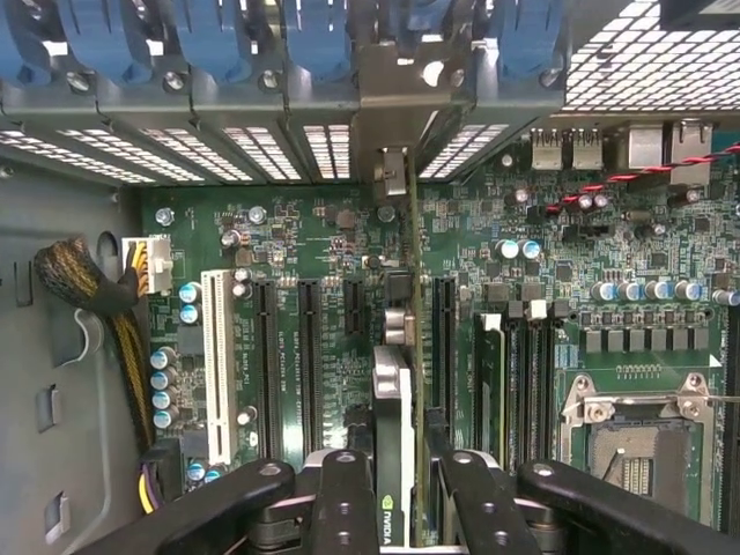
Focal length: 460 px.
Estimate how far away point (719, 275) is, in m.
0.214
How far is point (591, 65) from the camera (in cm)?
12.9
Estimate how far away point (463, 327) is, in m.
0.213
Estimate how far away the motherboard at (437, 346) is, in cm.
21.8
